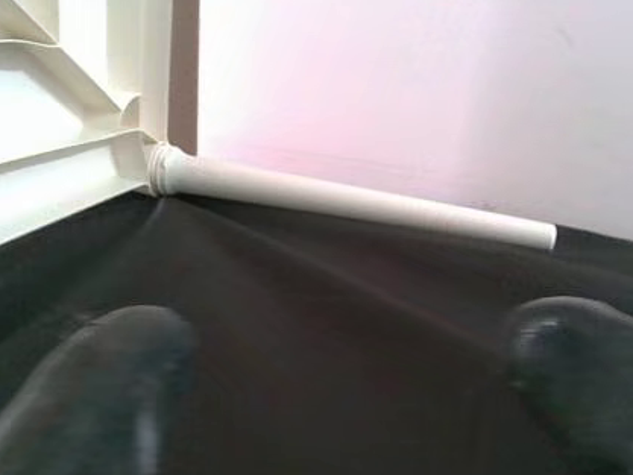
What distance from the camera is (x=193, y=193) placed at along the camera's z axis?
1.998 ft

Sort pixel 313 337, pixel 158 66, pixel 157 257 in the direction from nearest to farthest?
pixel 313 337 < pixel 157 257 < pixel 158 66

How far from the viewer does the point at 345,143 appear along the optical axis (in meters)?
0.697

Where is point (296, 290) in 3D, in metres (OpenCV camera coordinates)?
(-0.014, 0.036, 0.420)

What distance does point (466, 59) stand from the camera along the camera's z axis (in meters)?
0.660

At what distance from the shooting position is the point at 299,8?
2.205 ft

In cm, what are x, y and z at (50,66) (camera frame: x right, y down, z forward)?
(-18.1, -11.6, 41.6)

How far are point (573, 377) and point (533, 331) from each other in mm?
11

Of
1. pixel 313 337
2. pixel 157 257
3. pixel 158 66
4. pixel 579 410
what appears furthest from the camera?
pixel 158 66

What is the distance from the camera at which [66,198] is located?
478 millimetres

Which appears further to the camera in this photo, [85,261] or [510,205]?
[510,205]

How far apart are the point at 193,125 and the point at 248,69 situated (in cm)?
9.1

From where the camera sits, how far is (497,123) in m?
0.667

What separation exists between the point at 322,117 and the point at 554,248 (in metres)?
0.285

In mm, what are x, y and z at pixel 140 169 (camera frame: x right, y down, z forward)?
(-169, -65, 586)

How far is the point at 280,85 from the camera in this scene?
2.283 ft

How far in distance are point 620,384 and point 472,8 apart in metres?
0.640

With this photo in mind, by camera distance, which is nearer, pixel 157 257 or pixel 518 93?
pixel 157 257

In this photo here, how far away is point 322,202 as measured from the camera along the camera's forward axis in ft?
1.915

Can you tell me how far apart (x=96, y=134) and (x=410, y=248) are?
0.912ft

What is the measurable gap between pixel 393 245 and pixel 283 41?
0.286 m

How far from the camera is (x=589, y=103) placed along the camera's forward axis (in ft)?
2.117

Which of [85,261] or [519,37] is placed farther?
[519,37]
